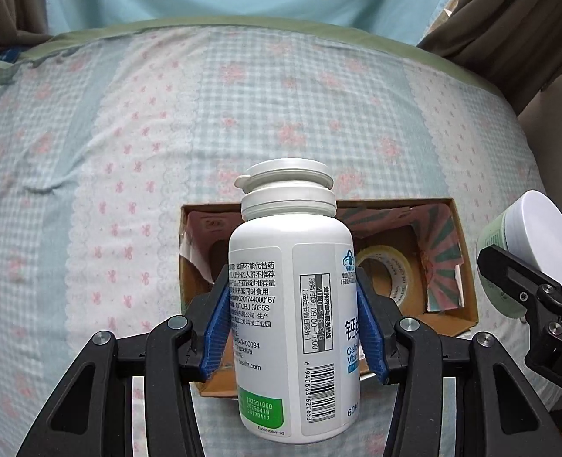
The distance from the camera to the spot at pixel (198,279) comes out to 10.0 inches.
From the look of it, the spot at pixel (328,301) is 3.2 inches from the camera.
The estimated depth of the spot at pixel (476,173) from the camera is 17.0 inches.
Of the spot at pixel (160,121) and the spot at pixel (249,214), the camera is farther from the spot at pixel (160,121).
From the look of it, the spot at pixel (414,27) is 25.1 inches from the camera.
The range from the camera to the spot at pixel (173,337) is 2.9 inches.
